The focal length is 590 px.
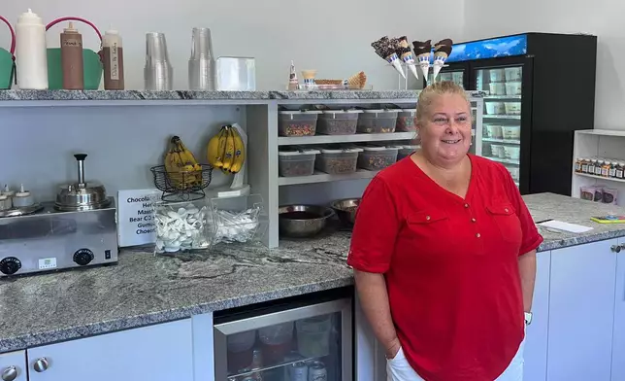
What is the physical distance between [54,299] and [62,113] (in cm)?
81

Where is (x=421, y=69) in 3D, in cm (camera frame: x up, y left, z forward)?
(52, -47, 255)

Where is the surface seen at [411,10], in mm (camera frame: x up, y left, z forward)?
(1185, -649, 3867)

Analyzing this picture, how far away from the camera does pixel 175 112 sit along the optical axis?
238 centimetres

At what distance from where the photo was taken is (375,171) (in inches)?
98.3

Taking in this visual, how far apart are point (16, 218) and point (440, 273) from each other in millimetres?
1344

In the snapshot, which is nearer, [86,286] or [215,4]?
[86,286]

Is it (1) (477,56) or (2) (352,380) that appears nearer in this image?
(2) (352,380)

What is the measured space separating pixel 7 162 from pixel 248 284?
3.41ft

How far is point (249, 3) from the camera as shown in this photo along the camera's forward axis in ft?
11.1

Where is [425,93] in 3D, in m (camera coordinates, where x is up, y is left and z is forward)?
(0.28, -0.33, 1.73)

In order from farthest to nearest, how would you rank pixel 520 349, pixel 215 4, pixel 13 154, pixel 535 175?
pixel 535 175 → pixel 215 4 → pixel 13 154 → pixel 520 349

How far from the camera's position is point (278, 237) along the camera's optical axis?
7.55 ft

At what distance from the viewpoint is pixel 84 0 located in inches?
112

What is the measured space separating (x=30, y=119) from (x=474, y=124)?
5.90ft

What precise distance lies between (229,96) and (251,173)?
42 cm

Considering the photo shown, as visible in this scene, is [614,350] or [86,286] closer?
[86,286]

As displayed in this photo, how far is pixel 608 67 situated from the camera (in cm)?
406

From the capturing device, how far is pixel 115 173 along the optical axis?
232cm

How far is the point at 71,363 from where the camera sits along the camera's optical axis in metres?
1.54

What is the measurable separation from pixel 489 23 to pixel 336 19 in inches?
67.3

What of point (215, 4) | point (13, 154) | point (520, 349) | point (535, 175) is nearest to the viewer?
point (520, 349)

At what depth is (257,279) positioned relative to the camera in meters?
1.90
